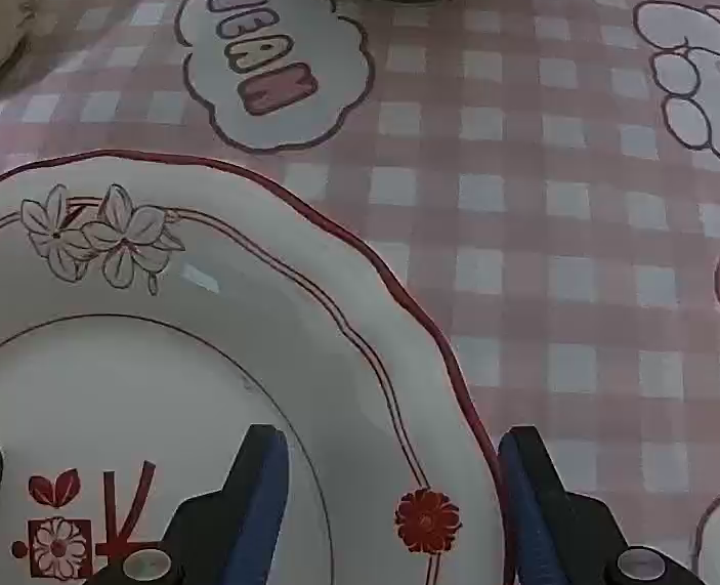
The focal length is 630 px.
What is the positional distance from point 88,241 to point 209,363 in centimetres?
4.0

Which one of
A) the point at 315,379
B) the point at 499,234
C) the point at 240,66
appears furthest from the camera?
the point at 240,66

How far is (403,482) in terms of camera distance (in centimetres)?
11.1

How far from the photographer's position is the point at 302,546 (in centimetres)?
12.4

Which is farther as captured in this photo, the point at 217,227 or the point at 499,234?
the point at 499,234

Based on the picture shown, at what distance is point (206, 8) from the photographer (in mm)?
205

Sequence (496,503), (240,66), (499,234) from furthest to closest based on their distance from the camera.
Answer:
(240,66) > (499,234) > (496,503)

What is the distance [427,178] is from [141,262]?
0.079 meters

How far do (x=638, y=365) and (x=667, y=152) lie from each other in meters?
0.070

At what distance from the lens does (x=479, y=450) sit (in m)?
0.108

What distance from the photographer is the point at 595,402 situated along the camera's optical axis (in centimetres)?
14.2

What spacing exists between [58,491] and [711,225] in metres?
0.186

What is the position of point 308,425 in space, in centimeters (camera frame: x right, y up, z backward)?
(-1.1, -2.8, -12.9)

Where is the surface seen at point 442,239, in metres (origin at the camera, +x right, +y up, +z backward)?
(0.021, 0.014, -0.162)

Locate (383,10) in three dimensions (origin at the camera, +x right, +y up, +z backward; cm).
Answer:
(0.7, 9.6, -20.0)

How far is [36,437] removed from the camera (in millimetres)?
136

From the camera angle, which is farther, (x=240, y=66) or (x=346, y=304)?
(x=240, y=66)

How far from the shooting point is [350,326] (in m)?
0.122

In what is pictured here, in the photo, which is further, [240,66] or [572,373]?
[240,66]

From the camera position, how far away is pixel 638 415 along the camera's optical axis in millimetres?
140

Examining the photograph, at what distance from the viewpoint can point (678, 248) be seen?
0.518 ft

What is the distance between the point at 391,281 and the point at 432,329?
0.013 metres

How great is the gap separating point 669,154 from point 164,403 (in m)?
0.157
